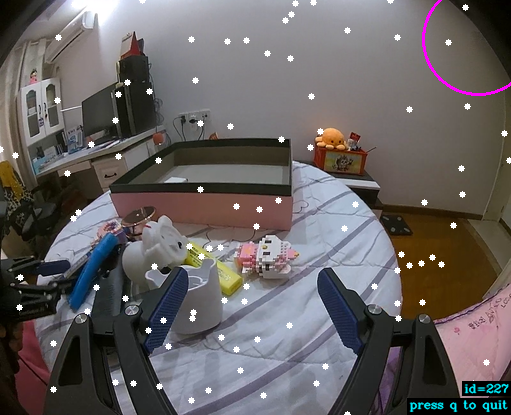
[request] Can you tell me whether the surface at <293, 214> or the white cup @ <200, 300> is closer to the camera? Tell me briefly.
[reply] It's the white cup @ <200, 300>.
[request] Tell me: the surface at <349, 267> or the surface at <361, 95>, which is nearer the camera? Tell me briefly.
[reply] The surface at <349, 267> is the nearer one.
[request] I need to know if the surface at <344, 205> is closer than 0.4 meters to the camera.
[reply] Yes.
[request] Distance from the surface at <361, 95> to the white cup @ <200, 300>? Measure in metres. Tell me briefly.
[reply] ~1.484 meters
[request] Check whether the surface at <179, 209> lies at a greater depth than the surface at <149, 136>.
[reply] No.
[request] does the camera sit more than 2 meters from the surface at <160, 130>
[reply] No.
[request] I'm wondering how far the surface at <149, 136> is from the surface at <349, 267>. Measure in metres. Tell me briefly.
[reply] Approximately 1.362 meters.
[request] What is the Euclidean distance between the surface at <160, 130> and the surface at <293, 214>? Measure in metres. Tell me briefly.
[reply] That's roughly 1.368 meters.
